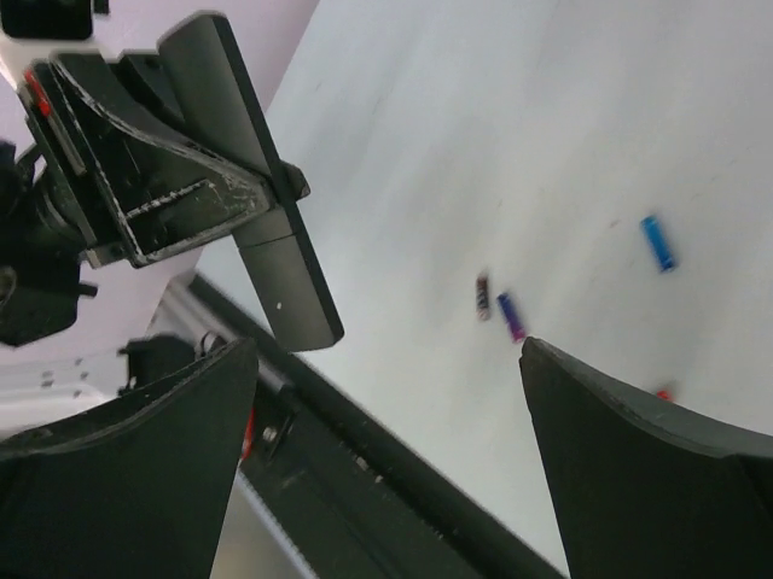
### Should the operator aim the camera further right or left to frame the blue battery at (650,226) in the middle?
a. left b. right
b

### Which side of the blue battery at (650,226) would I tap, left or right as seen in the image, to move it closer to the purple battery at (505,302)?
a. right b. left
a

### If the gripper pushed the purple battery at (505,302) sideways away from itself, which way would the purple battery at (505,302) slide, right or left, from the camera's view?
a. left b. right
b

